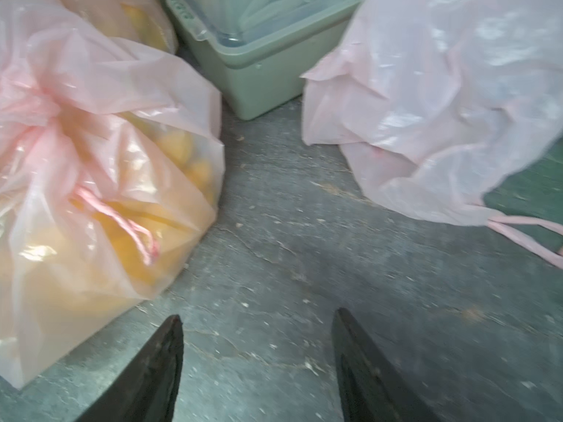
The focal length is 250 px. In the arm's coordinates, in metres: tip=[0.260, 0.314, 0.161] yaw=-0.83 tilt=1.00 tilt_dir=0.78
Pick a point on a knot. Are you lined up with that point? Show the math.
Knot: pixel (38, 107)
Where the gripper would land if lowered straight down: (265, 345)
Offset right in the image ~ -0.121 m
Offset up in the image ~ 0.101 m
Image right, in the arm's axes = (cos(yaw), sin(yaw)) = (cos(-0.83), sin(-0.83)) = (0.675, -0.738)
Image up, in the arm's axes = (-sin(yaw), cos(yaw)) = (0.738, 0.675)
Move = offset right * image right + offset up * image up = -0.121 * (0.675, -0.738) + 0.101 * (0.738, 0.675) = (-0.007, 0.157) m
Goal = tip + move = (0.260, 0.314) + (-0.007, 0.157) = (0.253, 0.471) m
Distance to move = sqrt((-0.007)**2 + 0.157**2) = 0.157 m
Lined up (within 0.02 m)? 0.157 >= 0.02, so no
